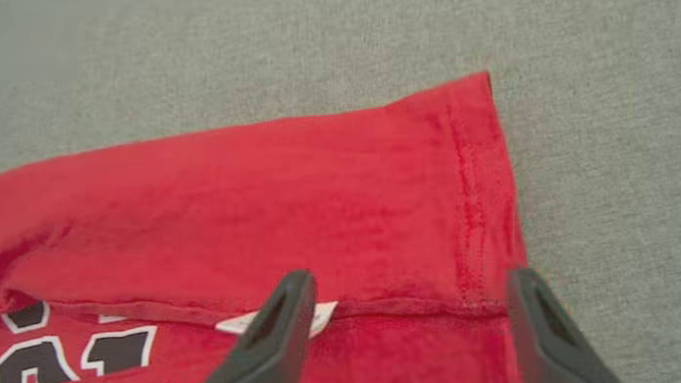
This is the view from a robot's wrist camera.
> Hey, which is nearer the camera, the surface at <271, 81> or the garment near <352, 177>?
The garment near <352, 177> is nearer the lens.
> How much farther from the viewer is the surface at <394, 14> than the surface at <515, 293>?
My estimate is 0.142 m.
> Please tell me the depth of the surface at <328, 121> as seen from the camera.
Maybe 0.199 m.
